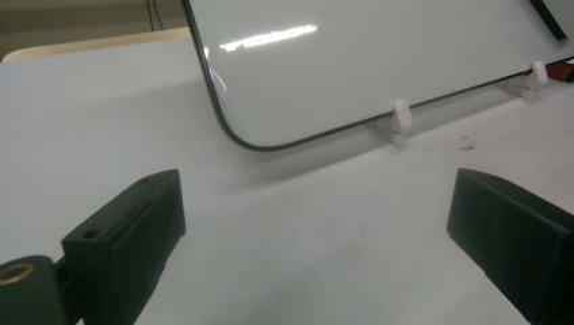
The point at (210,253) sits 167 millimetres from the camera.
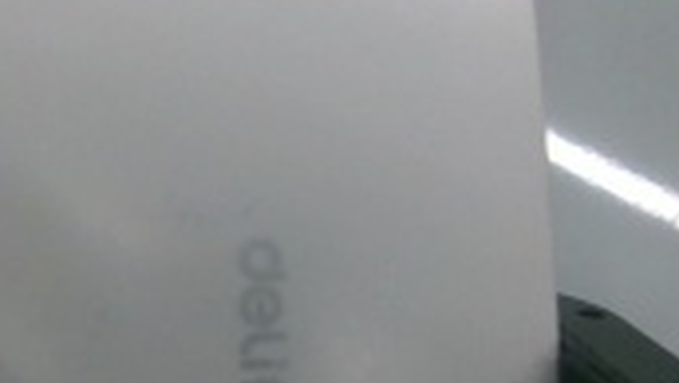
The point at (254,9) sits 90 millimetres from the camera.
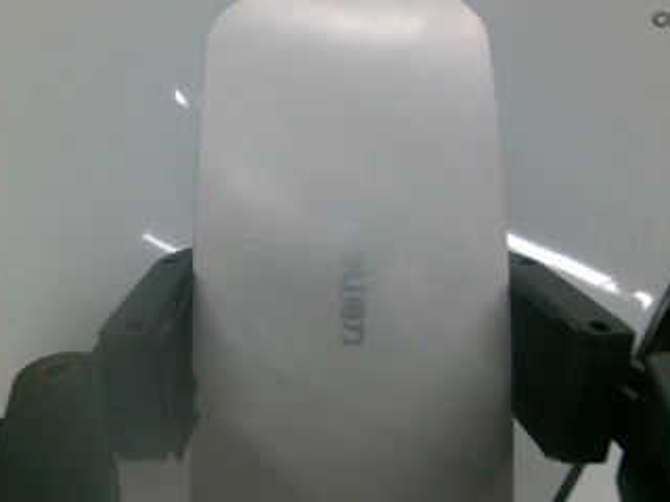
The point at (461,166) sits 88 millimetres from the camera.
